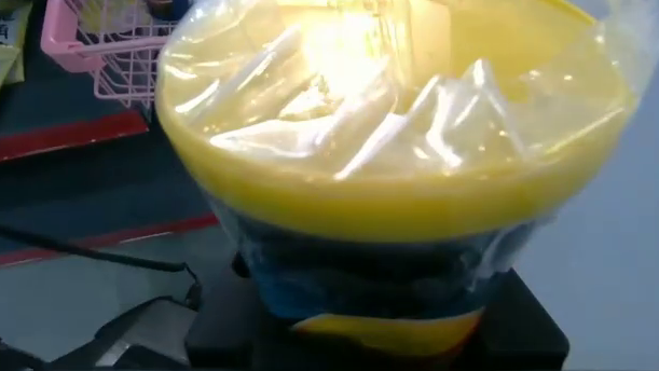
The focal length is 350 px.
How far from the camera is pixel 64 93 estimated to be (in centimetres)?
58.9

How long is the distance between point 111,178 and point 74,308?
0.369 meters

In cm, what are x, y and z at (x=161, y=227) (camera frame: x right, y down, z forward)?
(-45.0, 11.2, 93.9)

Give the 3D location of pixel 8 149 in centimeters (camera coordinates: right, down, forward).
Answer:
(-53.5, -6.0, 58.2)

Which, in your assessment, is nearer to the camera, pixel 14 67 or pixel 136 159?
pixel 14 67

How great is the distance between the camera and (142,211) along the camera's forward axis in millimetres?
942

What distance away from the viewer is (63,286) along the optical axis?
0.973m

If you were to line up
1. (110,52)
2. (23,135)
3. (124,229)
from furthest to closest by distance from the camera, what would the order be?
(124,229) > (23,135) > (110,52)

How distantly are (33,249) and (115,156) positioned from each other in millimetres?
332

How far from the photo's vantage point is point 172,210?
3.080 ft

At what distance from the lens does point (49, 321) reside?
0.949m

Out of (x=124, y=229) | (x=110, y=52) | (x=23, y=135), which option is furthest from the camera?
(x=124, y=229)

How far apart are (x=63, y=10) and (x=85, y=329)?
0.897 m

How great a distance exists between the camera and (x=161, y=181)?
96.2 centimetres

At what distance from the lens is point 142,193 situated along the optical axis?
0.955 m

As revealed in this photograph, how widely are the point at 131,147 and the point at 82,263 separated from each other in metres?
0.357

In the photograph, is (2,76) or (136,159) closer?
(2,76)

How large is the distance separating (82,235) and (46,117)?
473 millimetres

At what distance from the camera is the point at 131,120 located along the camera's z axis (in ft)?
1.909

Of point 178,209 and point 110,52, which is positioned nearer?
point 110,52

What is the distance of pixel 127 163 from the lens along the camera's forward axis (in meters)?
0.982

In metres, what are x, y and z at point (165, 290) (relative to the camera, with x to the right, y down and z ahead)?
(-0.452, 0.290, 0.968)

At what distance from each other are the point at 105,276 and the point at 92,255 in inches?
2.92
